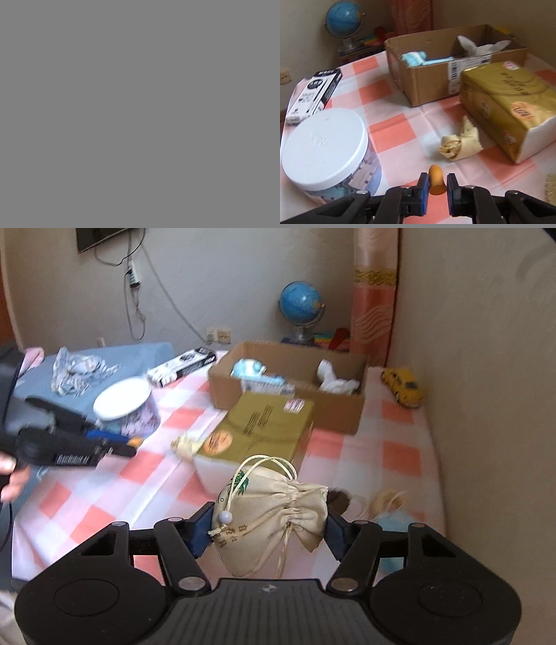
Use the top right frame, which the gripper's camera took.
Please tell me the depth of the gold tissue pack near (513, 105) as seen from the camera.
a) 20.6 cm
b) 14.2 cm
c) 29.8 cm
d) 9.8 cm
=> a)
Which sits in front relative to the camera, point (372, 203) or the crumpled yellow cloth near (460, 143)?
a) the crumpled yellow cloth near (460, 143)
b) point (372, 203)
=> b)
How far is the light blue soft toy near (414, 58) from where the picture was taken?
a) 124.0 cm
b) 33.5 cm
c) 238.6 cm
d) 64.4 cm
=> b)
If I'm looking through this camera, how far away is the white cloth near (481, 48)?
a) 26.7 cm
b) 37.8 cm
=> b)
The white lid near (325, 146) or the open cardboard box near (430, 78): which one is farther away from the camera?
a) the white lid
b) the open cardboard box
=> b)
